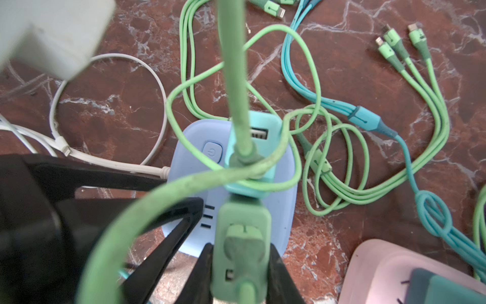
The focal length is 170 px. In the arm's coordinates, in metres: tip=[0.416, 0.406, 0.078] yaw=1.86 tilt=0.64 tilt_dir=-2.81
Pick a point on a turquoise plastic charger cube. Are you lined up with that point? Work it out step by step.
Turquoise plastic charger cube: pixel (272, 123)
Spot straight below the gripper: (234, 251)
Error right in the image ~ 0.019 m
Error up in the image ~ 0.062 m
Image right, in the arm's axes = (cos(yaw), sin(yaw)) = (cos(1.86), sin(1.86)) = (-0.285, 0.958)
Image up, in the arm's axes = (-sin(yaw), cos(yaw)) = (-0.958, -0.285)
Move = error right * image right + error up * image up = 0.019 * (-0.285, 0.958) + 0.062 * (-0.958, -0.285) = (-0.065, 0.001) m
Target = tip + move = (0.416, 0.406) + (-0.065, 0.001) = (0.351, 0.407) m
Length of the move = sqrt((-0.065)**2 + 0.001**2) = 0.065 m
Lined up (within 0.02 m)? 0.065 >= 0.02, so no
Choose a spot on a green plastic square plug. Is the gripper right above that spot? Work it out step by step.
Green plastic square plug: pixel (242, 226)
Spot straight below the gripper: (234, 251)
Error right in the image ~ 0.004 m
Error up in the image ~ 0.017 m
Image right, in the arm's axes = (cos(yaw), sin(yaw)) = (cos(1.86), sin(1.86)) = (-0.285, 0.958)
Image up, in the arm's axes = (-sin(yaw), cos(yaw)) = (-0.958, -0.285)
Move = error right * image right + error up * image up = 0.004 * (-0.285, 0.958) + 0.017 * (-0.958, -0.285) = (-0.017, -0.001) m
Target = tip + move = (0.416, 0.406) + (-0.017, -0.001) = (0.399, 0.405) m
Length of the move = sqrt((-0.017)**2 + (-0.001)**2) = 0.017 m
Lined up (within 0.02 m)? 0.017 < 0.02, so yes
